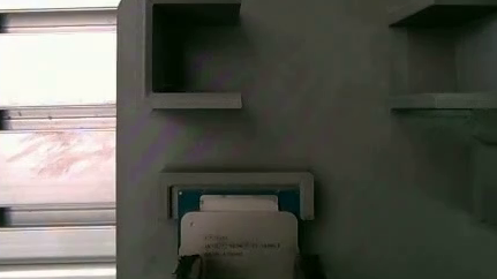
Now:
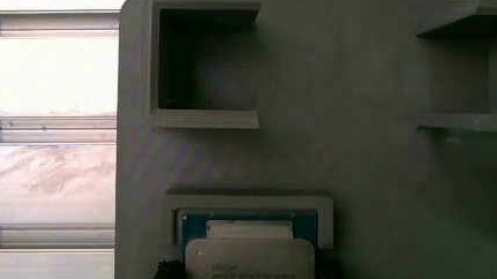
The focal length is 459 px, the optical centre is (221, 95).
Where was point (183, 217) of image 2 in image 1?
[179, 192]
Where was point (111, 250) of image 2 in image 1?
[112, 227]
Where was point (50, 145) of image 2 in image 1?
[56, 132]
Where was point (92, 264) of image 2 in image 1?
[96, 240]
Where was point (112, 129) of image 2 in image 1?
[112, 117]
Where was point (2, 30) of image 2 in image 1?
[10, 27]
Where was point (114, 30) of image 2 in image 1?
[113, 26]
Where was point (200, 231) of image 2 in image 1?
[193, 205]
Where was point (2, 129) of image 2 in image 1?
[12, 119]
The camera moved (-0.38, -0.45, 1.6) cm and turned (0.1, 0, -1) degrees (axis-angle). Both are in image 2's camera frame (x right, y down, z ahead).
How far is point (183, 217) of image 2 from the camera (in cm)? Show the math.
Match in image 1: (179, 192)
Lens distortion: small
Corrected for the turn = (179, 192) rotated by (-0.1, 0, 1) degrees = (177, 192)
Parallax in y = 192 - 217 = -25 px
Pixels from centre = 192 - 95 = 97 px
Depth = (focal length * move down - pixels from centre * move ahead) / parallax = (459 * (-0.45) - 97 * 1.6) / (-25) = (-206.55 - 155.2) / (-25) = -361.75 / (-25) = 14.5 cm
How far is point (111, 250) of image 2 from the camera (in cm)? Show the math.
Match in image 1: (112, 227)
Lens distortion: small
Corrected for the turn = (112, 227) rotated by (-0.1, 0, 1) degrees = (110, 226)
Parallax in y = 226 - 250 = -24 px
Pixels from centre = 226 - 95 = 131 px
Depth = (focal length * move down - pixels from centre * move ahead) / parallax = (459 * (-0.45) - 131 * 1.6) / (-24) = (-206.55 - 209.6) / (-24) = -416.15 / (-24) = 17.3 cm
